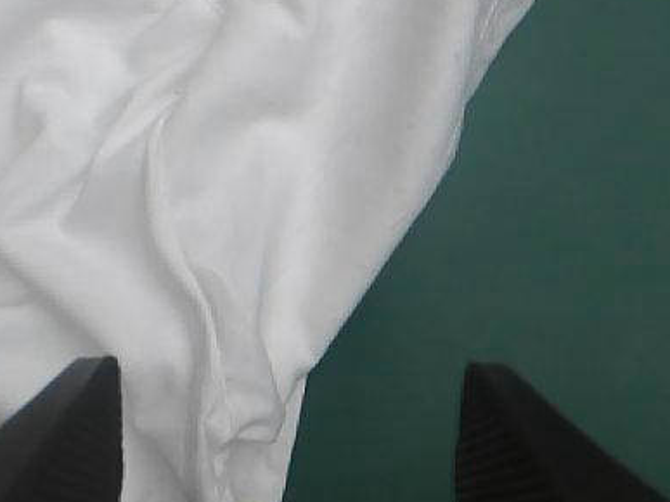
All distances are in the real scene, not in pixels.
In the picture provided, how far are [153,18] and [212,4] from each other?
0.021 meters

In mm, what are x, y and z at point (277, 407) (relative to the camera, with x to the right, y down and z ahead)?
(-19, 51, 282)

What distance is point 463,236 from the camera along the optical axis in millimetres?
304

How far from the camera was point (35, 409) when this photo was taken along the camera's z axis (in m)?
0.100

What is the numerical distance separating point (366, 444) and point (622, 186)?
0.417 ft

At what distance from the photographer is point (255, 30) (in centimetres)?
28.6

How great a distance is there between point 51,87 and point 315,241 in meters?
0.105

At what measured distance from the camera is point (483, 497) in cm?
11.2

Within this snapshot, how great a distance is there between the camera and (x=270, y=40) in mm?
287

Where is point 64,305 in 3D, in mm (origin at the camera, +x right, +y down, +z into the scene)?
(-89, 18, 278)

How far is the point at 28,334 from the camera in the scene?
11.11 inches

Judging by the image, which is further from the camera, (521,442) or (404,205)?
(404,205)

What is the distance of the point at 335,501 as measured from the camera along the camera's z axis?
0.304 metres

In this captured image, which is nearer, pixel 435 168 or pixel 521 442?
pixel 521 442

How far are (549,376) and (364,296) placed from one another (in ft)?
0.229

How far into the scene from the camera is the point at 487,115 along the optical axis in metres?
0.303

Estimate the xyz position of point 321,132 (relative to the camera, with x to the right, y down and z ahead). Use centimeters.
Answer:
(-0.5, -4.1, 29.7)

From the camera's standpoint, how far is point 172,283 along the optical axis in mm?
281

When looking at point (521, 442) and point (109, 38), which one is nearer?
point (521, 442)

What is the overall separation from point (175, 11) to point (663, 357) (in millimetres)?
208
